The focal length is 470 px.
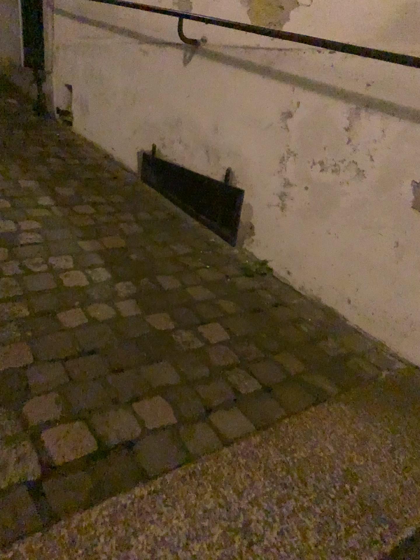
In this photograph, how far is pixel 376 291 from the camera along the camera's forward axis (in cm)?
152

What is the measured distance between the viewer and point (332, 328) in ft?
5.23

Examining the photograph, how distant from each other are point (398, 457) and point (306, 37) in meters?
1.32

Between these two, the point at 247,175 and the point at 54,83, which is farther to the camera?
the point at 54,83

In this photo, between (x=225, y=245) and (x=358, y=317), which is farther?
(x=225, y=245)

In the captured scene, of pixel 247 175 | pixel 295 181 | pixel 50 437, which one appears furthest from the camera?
pixel 247 175

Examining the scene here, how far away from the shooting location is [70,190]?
219 cm

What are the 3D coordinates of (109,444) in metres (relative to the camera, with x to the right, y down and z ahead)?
(-0.22, 0.37, 1.02)

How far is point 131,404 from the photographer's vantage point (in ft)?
3.69

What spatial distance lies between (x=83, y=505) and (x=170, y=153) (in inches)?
69.0

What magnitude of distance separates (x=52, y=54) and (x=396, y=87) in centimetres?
268

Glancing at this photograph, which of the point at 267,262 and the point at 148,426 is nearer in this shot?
the point at 148,426

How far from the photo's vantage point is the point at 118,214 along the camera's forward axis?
2.05 meters

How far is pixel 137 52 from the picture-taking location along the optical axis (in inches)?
93.3

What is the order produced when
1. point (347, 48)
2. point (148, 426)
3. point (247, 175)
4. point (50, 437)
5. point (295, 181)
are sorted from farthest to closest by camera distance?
point (247, 175)
point (295, 181)
point (347, 48)
point (148, 426)
point (50, 437)

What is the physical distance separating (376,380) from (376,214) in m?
0.51

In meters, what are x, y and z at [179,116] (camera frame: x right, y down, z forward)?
(-0.14, -0.74, 2.19)

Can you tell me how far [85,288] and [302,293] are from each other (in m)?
0.80

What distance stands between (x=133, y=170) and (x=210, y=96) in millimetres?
744

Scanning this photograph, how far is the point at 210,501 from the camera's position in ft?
3.08

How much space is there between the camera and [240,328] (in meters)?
1.49

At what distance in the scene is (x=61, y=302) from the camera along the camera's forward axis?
1432 mm

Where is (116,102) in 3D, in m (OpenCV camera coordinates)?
(-0.52, -0.96, 2.61)
